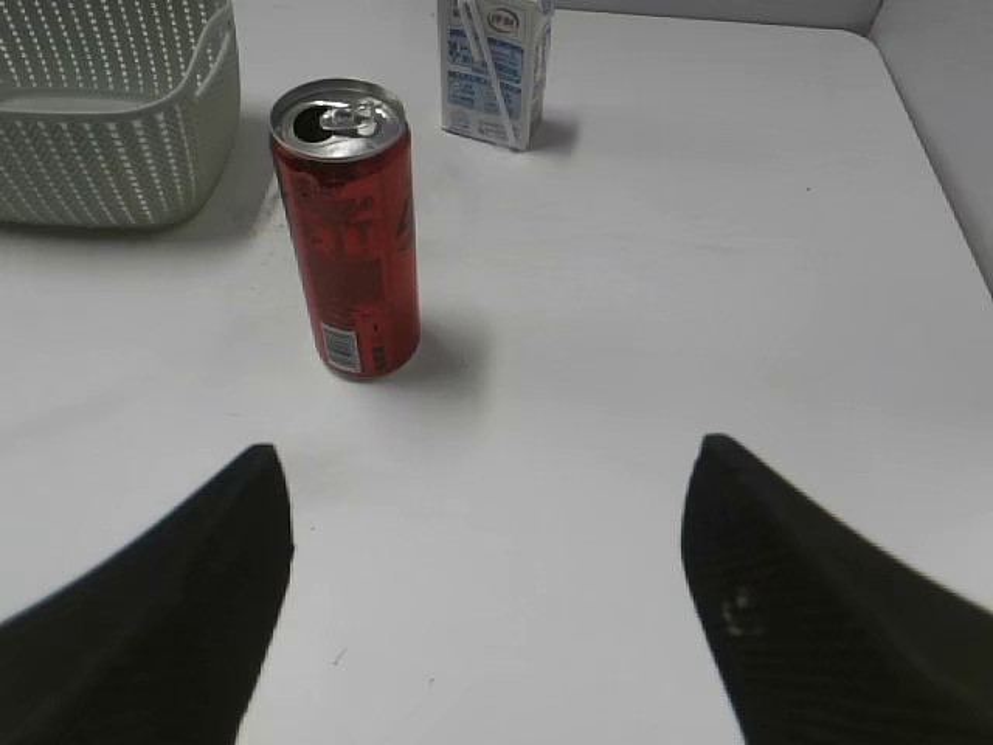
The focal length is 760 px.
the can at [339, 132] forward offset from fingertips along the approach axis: 20.1 cm
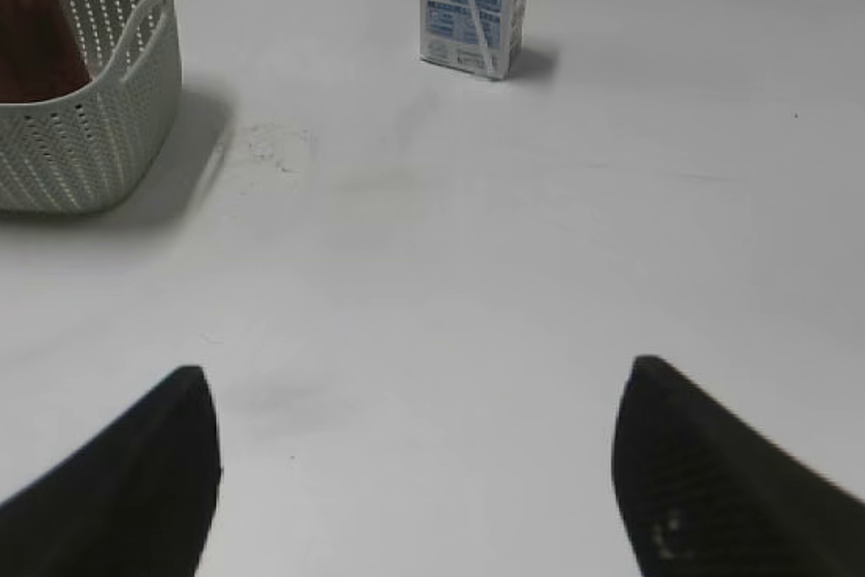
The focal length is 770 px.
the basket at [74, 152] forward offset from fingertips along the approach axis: 27.1 cm
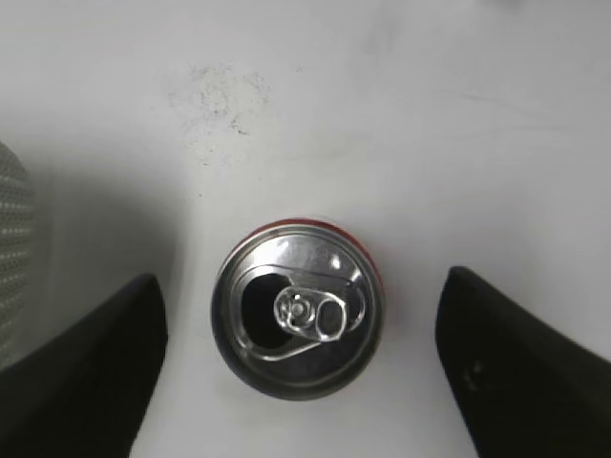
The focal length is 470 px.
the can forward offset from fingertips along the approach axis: 1.8 cm
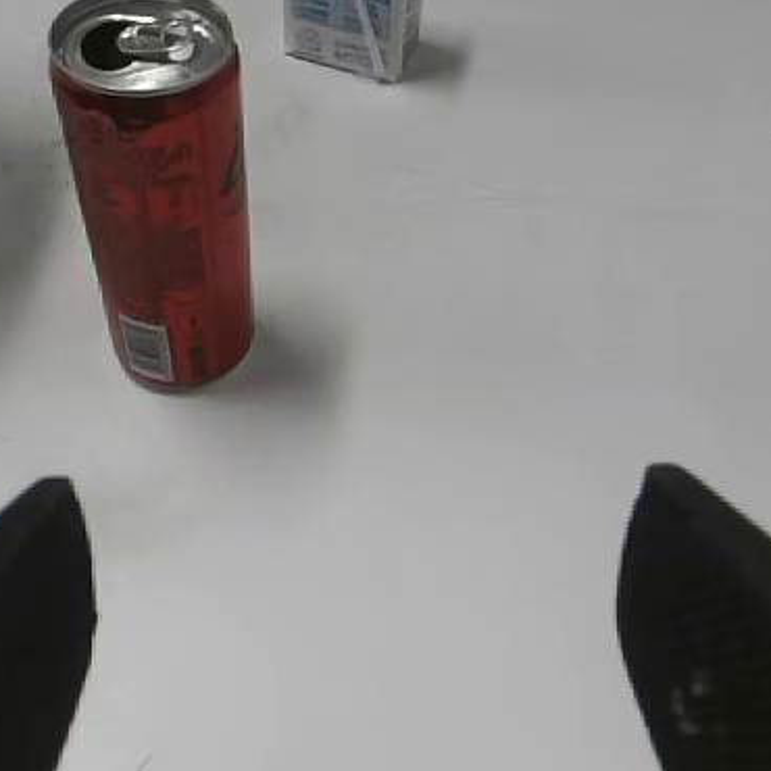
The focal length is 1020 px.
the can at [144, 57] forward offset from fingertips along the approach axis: 19.9 cm
